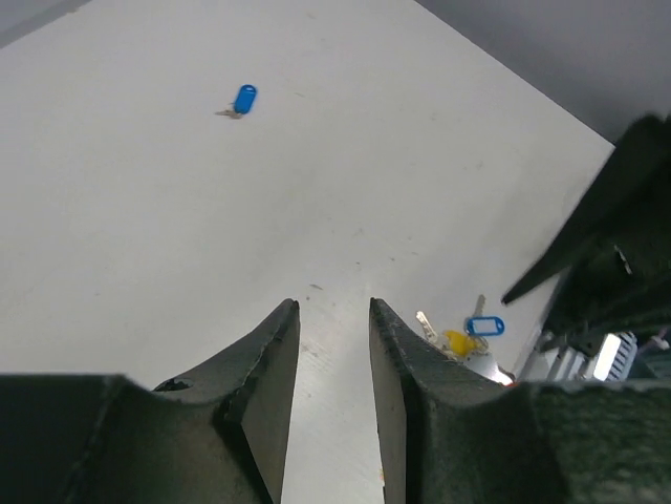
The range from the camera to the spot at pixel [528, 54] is 0.673 metres.
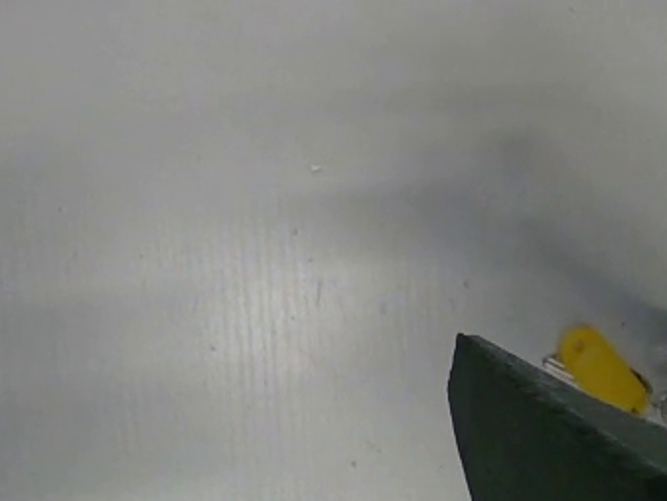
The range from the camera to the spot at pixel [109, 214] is 0.291 metres.
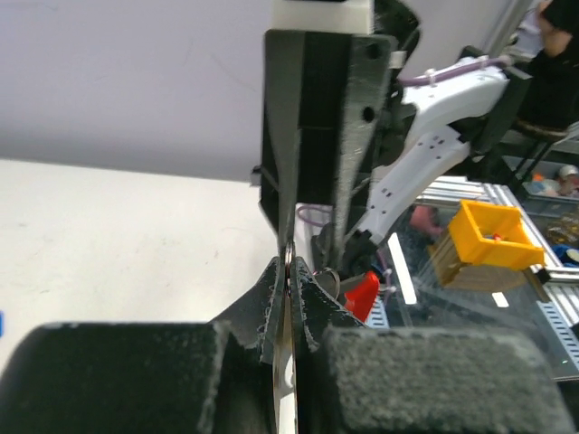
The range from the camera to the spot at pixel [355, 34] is 0.185 metres.
